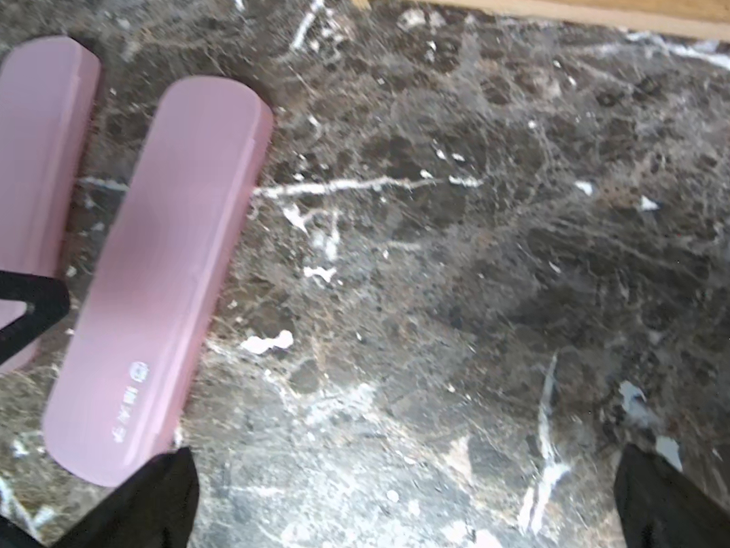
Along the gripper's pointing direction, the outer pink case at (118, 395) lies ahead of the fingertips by 11 cm.
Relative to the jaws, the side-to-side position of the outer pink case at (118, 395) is 15 cm to the left.
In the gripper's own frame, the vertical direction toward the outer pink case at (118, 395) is down.
